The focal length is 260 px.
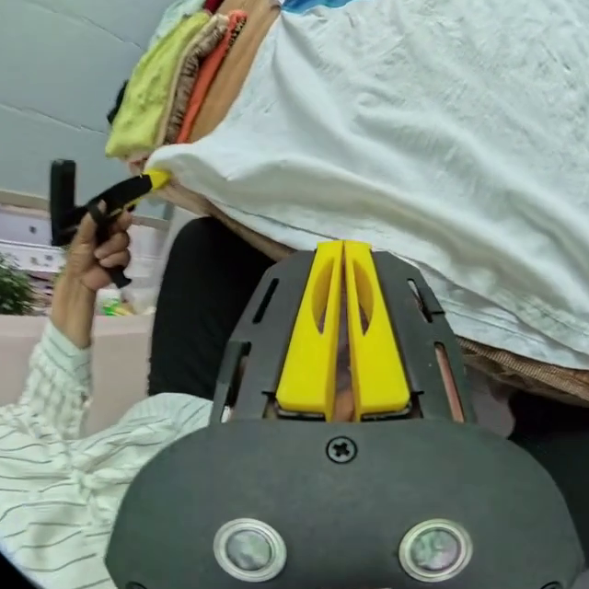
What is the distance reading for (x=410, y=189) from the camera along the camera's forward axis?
0.620 ft

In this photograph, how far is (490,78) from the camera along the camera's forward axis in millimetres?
128

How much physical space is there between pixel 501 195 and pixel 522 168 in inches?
1.19

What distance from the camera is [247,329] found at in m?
0.084

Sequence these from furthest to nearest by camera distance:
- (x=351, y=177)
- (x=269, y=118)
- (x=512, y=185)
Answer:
1. (x=269, y=118)
2. (x=351, y=177)
3. (x=512, y=185)

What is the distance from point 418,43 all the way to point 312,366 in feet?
1.066

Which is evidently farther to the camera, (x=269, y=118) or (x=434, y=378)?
(x=269, y=118)

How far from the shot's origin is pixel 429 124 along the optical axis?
170mm

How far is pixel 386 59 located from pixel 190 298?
1.321ft

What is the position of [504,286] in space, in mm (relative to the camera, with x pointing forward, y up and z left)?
(148, 0, -154)

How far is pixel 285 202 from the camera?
0.273 metres

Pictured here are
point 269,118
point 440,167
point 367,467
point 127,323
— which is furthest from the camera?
point 127,323

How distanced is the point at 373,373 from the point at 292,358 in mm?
23

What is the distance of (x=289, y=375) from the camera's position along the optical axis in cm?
7.1

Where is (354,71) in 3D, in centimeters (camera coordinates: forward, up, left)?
(21.5, 25.2, -5.7)

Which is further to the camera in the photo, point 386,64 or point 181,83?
point 181,83

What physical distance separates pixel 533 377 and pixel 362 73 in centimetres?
35.4

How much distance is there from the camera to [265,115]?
297 mm

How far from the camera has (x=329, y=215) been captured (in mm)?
243

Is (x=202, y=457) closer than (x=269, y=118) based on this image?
Yes

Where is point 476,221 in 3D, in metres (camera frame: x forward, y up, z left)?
(0.157, 0.053, -0.138)

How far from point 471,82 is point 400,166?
113 mm

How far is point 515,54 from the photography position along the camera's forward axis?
105 mm
